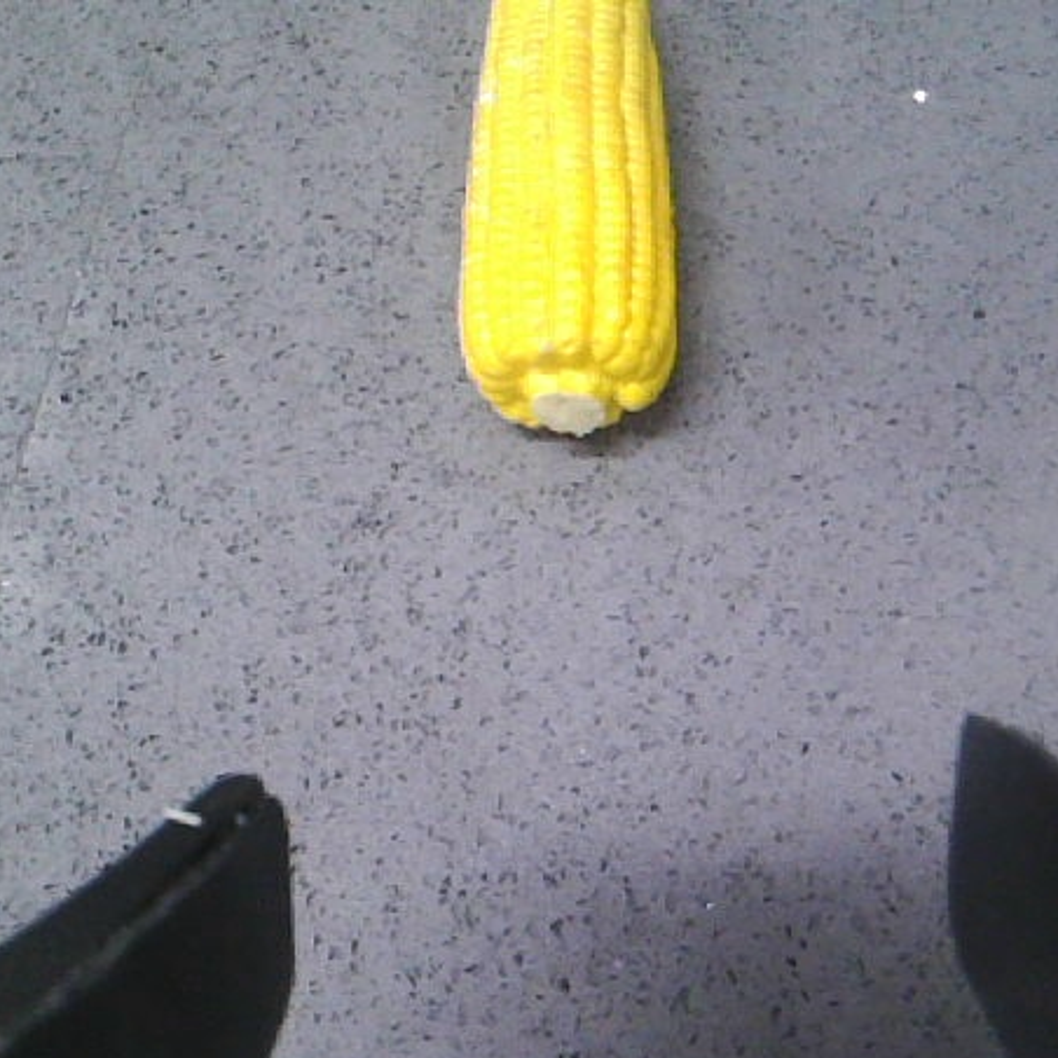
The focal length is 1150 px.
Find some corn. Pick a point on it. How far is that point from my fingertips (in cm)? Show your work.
Where the fingertips would meet: at (635, 851), depth ≈ 11.7 cm
Corn: at (569, 228), depth ≈ 25.9 cm
Forward = object depth - fingertip depth = 25.9 - 11.7 = 14.2 cm
Right of the fingertips ≈ -1.1 cm
Down from the fingertips ≈ -10.1 cm
Straight-line distance = sqrt(forward^2 + right^2 + down^2) = sqrt(14.2^2 + (-1.1)^2 + (-10.1)^2) = 17.5 cm
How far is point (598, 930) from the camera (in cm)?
23.4
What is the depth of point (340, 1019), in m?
0.224
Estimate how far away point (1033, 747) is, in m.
0.255
